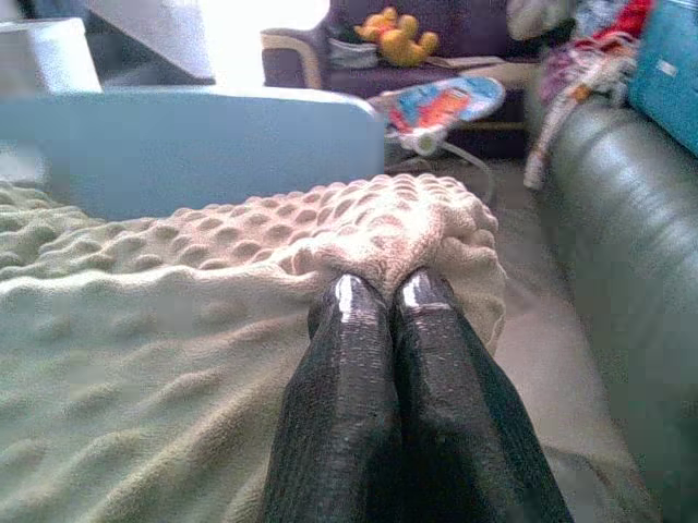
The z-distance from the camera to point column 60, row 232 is 21 centimeters.
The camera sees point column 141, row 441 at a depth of 9 centimeters.
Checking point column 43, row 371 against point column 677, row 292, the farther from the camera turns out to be point column 677, row 292.
